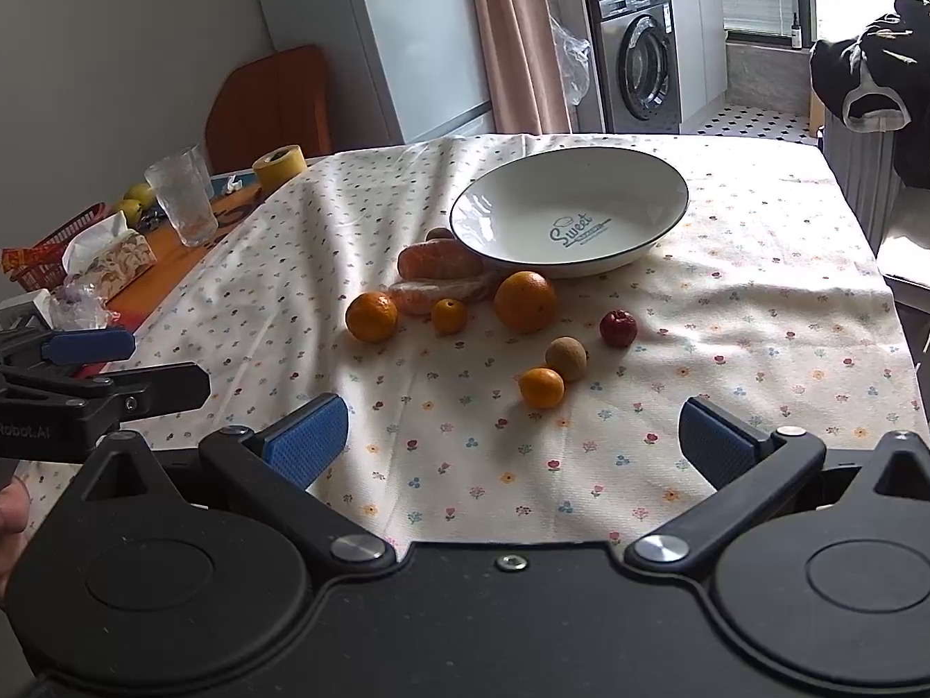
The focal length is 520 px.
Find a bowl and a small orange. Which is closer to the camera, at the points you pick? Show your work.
Bowl: at (569, 209), depth ~ 48.4 cm
Small orange: at (541, 386), depth ~ 30.0 cm
Compare the depths: 30.0 < 48.4
Closer to the camera: small orange
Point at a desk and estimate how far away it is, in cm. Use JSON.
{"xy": [738, 261], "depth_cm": 38.0}
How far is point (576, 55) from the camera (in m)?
1.58
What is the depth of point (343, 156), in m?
0.78
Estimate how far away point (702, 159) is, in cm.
53.5
